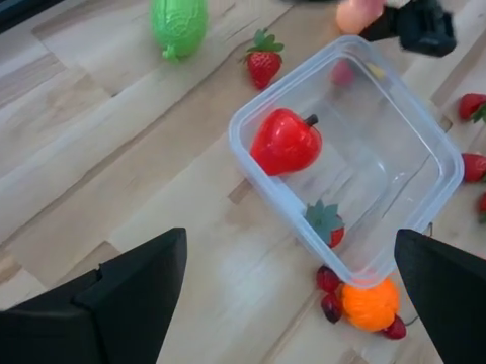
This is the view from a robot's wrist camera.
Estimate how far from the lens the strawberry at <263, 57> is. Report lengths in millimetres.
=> 313 mm
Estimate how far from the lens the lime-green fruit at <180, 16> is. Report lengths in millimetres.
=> 279 mm
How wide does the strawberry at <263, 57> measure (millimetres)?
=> 35 mm
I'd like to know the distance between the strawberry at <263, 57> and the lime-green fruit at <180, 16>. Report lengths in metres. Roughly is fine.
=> 0.08 m
